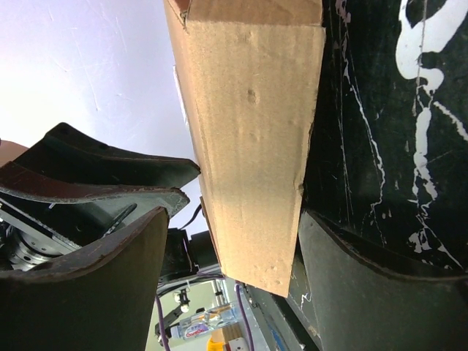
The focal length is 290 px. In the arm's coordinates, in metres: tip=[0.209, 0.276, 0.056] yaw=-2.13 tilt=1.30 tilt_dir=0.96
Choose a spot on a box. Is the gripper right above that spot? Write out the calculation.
Box: at (247, 55)
Going straight down, the gripper lands at: (247, 212)
Offset right in the picture ≈ -0.005 m
Offset up in the picture ≈ 0.080 m
Picture right, in the arm's axes = (cos(yaw), sin(yaw)) = (cos(-2.13), sin(-2.13)) = (-0.531, -0.848)
Picture up, in the arm's axes = (-sin(yaw), cos(yaw)) = (0.848, -0.531)
Move = offset right × picture right + offset up × picture up = -0.005 × (-0.531, -0.848) + 0.080 × (0.848, -0.531) = (0.070, -0.038) m
New position = tip + move = (0.209, 0.276) + (0.070, -0.038) = (0.279, 0.238) m
Length of the move = √(0.070² + (-0.038)²) = 0.080 m
Lined up (within 0.02 m)? 0.080 ≥ 0.02, so no
